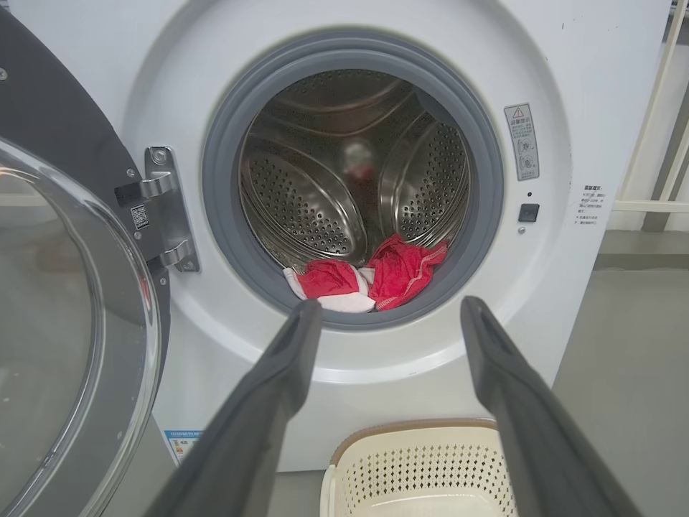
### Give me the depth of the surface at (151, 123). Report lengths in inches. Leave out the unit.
14.7

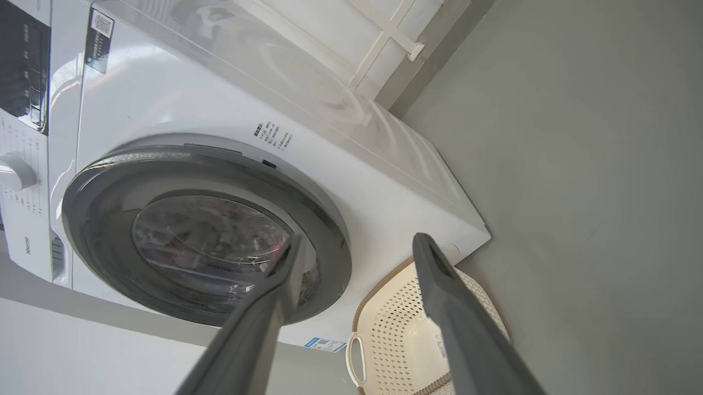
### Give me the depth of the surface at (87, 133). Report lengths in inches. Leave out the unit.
14.1

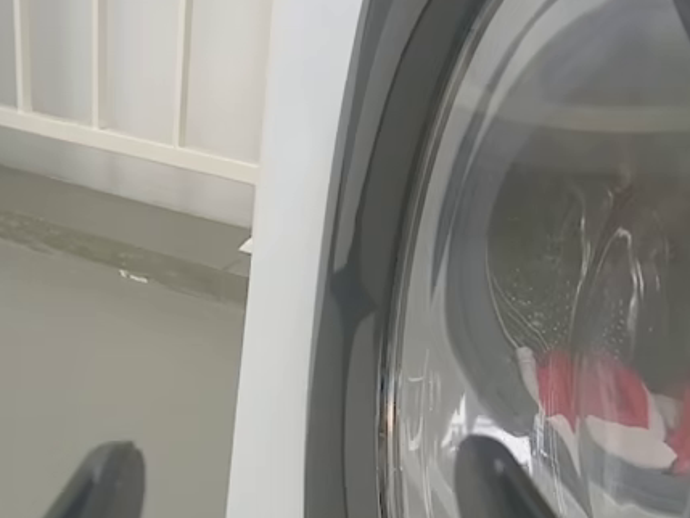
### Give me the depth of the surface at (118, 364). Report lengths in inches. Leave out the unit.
49.7

